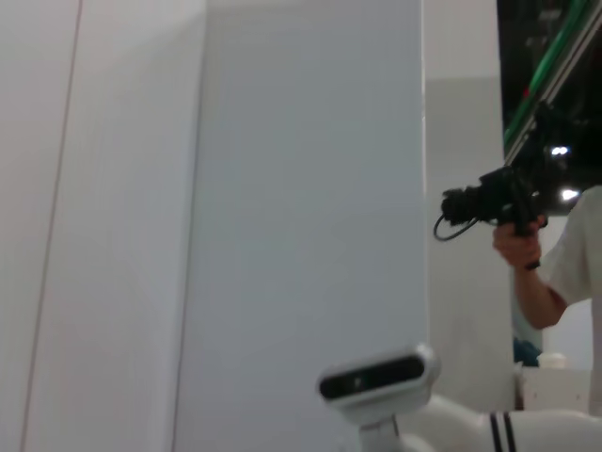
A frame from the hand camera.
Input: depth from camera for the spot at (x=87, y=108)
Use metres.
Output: roughly 0.632 meters
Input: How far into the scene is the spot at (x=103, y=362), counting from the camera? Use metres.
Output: roughly 0.653 meters
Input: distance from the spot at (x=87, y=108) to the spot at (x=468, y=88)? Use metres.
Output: roughly 1.616 meters
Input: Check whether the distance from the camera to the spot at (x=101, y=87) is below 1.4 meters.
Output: yes
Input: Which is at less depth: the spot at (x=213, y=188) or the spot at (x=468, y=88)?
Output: the spot at (x=213, y=188)
